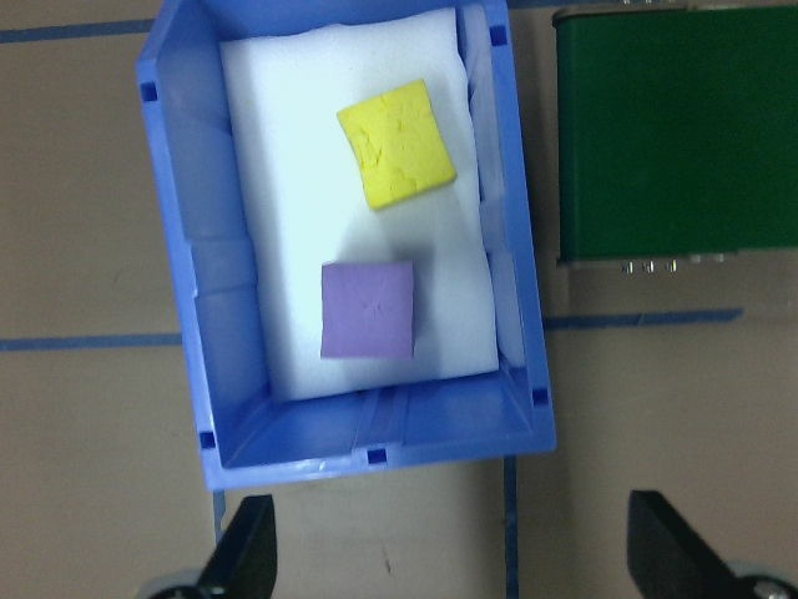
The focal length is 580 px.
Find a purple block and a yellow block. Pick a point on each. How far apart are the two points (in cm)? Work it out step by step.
Purple block: pixel (368, 308), depth ≈ 36.5 cm
Yellow block: pixel (395, 142), depth ≈ 36.3 cm
Gap across the image ≈ 10.6 cm
Depth gap = 36.5 − 36.3 = 0.2 cm
Straight-line distance = √(gap across the image² + depth gap²) = √(10.6² + 0.2²) = 10.6 cm
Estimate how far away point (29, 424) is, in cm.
48.3
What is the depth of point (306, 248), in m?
0.418
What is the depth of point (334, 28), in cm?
40.2
